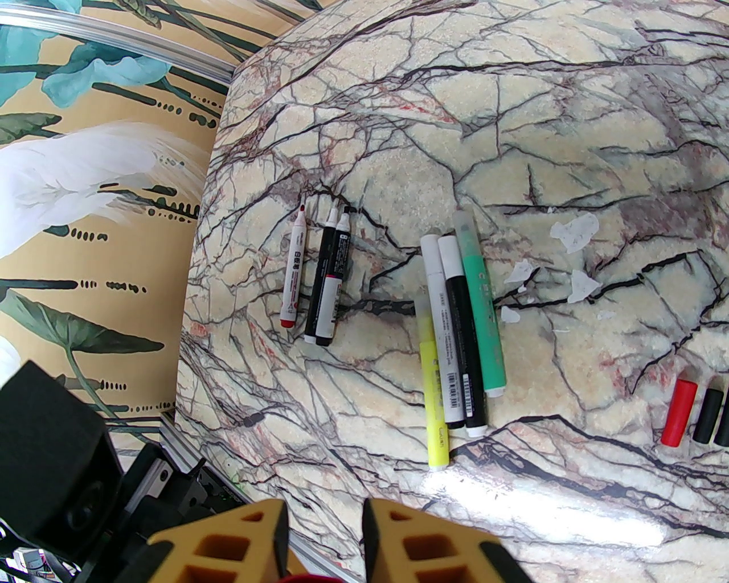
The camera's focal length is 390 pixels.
Not the pixel distance, the real one: how far is the white-and-red pen at (293, 268) from the painted wall at (86, 171)? Use cm. Format: JSON
Answer: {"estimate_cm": 47.1}
Determine whether point (103, 544) or point (146, 52) is closer to the camera. Format: JSON
Answer: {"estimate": "point (103, 544)"}
Of the two, the painted wall at (86, 171) and the white-and-red pen at (293, 268), which one is farther back? Format: JSON
Answer: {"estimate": "painted wall"}
Find the distance between the aluminium frame rail at (122, 37) and the camera. Use cm. Format: JSON
Answer: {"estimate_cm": 52.6}
For this image, is point (229, 142) less than 20 cm away from the camera? Format: JSON
Answer: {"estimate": false}
